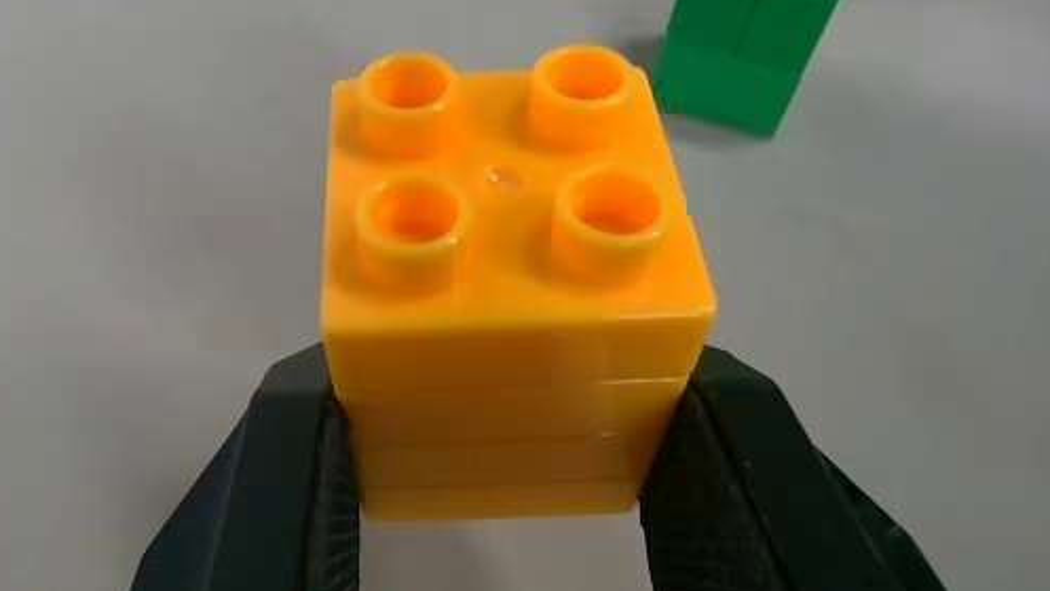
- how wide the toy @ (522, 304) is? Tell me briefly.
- Measured across, the toy @ (522, 304) comes to 3.2cm.
